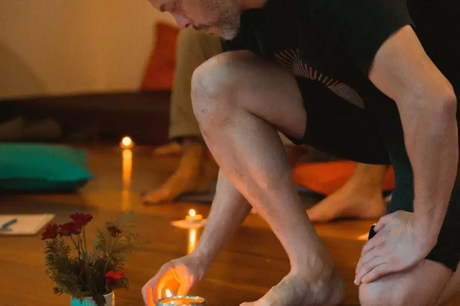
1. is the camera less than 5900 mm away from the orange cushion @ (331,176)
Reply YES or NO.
YES
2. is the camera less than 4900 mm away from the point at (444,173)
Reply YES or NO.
YES
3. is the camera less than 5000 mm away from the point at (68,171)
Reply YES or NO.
YES
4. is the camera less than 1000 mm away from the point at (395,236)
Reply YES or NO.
NO
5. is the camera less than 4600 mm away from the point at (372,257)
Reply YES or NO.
YES
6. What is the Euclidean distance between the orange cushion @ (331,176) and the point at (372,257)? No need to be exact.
approximately 133 cm
